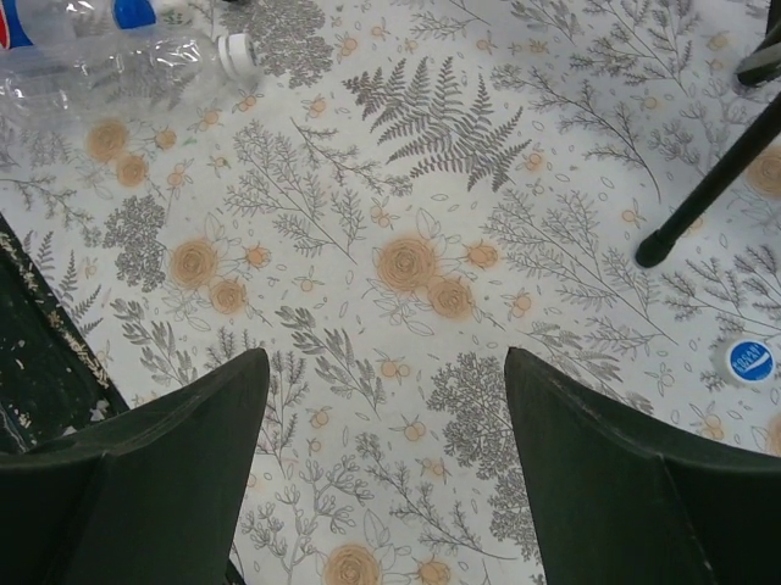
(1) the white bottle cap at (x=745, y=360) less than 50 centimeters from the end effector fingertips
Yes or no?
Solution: yes
